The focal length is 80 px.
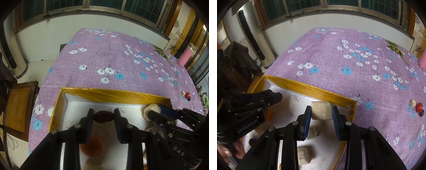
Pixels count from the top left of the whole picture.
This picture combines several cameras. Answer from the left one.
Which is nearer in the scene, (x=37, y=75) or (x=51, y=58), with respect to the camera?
(x=37, y=75)

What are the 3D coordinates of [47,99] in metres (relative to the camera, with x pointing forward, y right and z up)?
(0.130, -0.110, -0.019)

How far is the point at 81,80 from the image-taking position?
0.170m

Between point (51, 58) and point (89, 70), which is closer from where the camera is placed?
point (89, 70)

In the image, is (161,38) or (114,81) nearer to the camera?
(114,81)

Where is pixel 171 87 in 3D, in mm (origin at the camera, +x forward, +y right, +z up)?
(220, 255, 8)

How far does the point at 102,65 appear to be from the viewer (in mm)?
206

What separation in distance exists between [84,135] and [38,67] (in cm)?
159.8

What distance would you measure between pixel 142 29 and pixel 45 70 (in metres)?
1.630

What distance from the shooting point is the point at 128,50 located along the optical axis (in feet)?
0.910

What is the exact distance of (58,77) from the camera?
16.0cm

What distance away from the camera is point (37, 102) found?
0.399ft

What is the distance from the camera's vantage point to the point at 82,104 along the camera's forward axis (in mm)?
142

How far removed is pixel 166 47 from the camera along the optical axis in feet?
3.108

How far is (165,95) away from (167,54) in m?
0.470

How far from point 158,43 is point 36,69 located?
215.9 centimetres

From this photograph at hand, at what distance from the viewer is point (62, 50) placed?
0.715ft
